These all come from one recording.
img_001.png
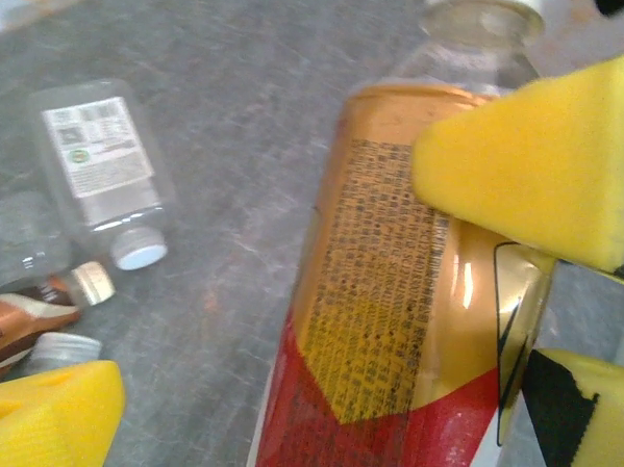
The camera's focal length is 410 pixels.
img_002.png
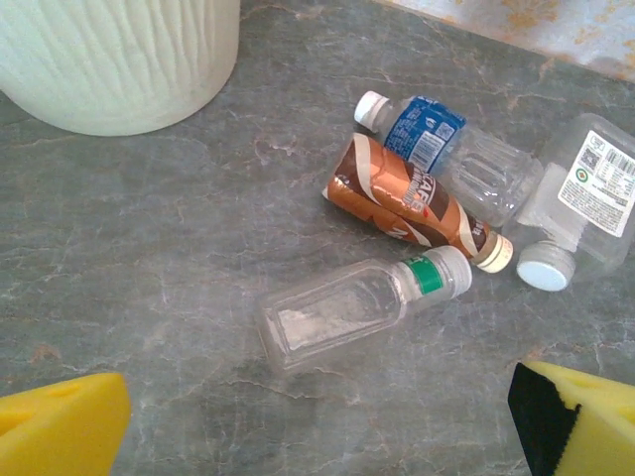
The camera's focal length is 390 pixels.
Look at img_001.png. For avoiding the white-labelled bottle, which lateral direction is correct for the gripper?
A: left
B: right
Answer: B: right
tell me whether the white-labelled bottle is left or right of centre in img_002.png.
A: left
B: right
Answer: B: right
